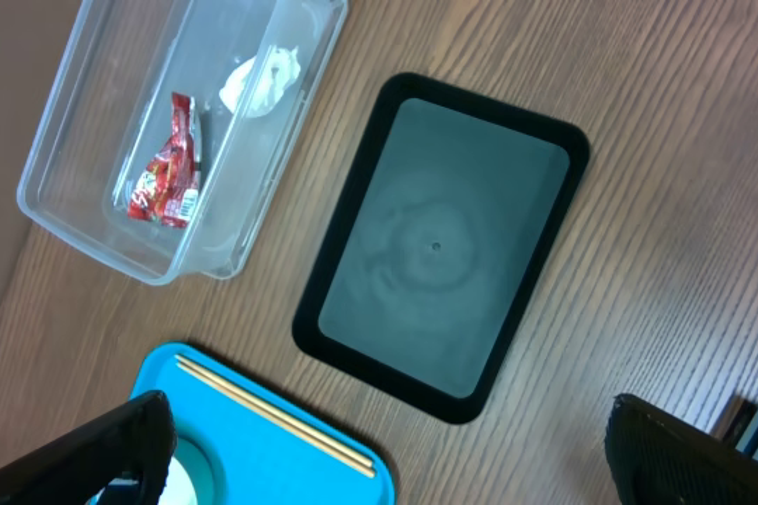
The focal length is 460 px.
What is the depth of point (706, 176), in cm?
37.8
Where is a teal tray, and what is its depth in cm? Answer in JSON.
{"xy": [271, 469], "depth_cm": 47.1}
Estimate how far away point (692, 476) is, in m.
0.07
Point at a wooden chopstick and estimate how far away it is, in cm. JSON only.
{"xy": [289, 422], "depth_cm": 46.0}
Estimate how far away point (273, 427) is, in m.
0.47
